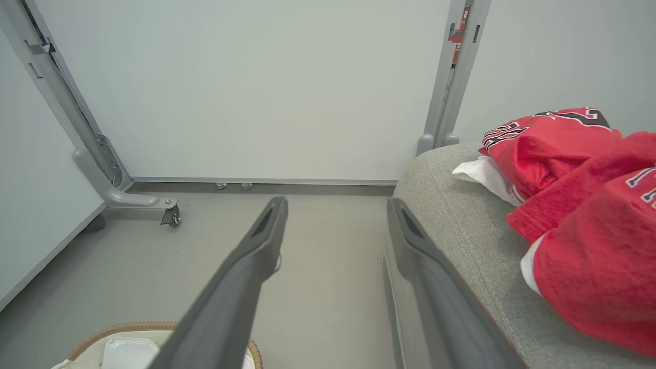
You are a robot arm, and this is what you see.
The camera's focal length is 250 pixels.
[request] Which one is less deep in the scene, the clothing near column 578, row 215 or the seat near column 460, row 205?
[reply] The clothing.
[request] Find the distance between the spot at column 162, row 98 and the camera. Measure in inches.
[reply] 26.3 inches.
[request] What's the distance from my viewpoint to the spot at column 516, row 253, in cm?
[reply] 24.3 centimeters.
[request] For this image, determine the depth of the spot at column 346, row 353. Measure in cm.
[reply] 47.9 centimeters.
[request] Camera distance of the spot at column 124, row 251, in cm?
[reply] 68.8 centimeters.
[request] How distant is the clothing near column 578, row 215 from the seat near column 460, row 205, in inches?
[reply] 6.2 inches.
